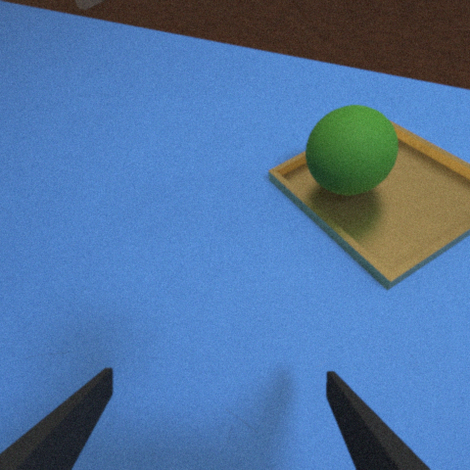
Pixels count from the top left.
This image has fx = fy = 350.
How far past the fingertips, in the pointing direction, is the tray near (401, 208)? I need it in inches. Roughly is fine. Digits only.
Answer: 4
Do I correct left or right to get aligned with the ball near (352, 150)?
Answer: right
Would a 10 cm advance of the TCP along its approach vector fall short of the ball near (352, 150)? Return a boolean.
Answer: False
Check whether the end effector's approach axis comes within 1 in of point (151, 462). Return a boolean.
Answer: False
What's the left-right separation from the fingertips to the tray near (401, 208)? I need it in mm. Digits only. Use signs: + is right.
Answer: +136
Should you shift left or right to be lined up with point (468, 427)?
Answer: right
